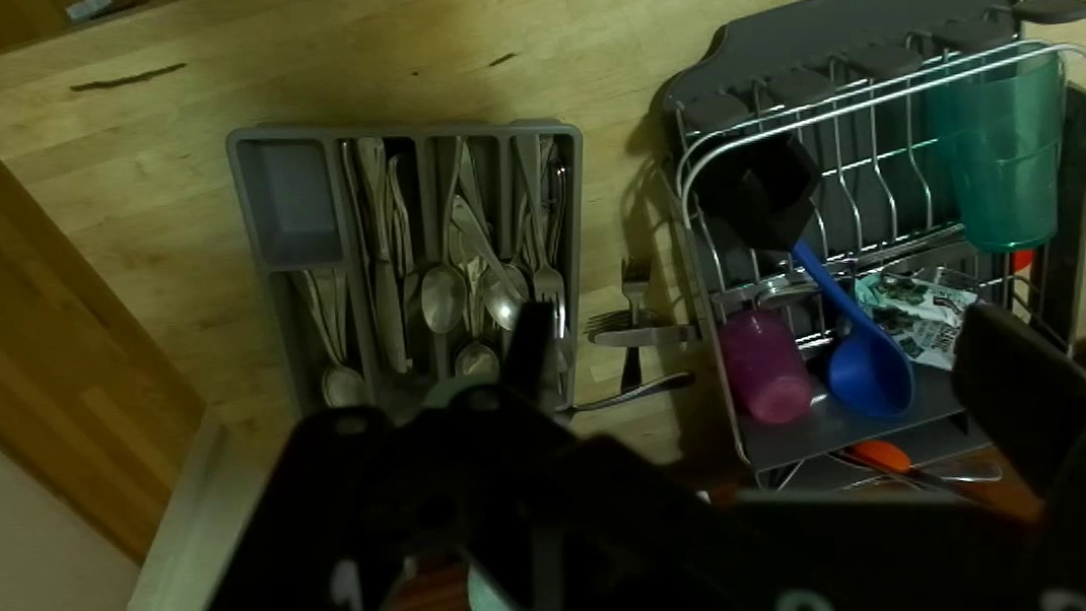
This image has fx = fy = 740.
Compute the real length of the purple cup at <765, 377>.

4.2 inches.

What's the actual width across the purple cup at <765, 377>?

2.6 inches.

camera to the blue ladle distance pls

26.8 inches.

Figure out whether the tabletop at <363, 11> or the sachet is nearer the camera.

The tabletop.

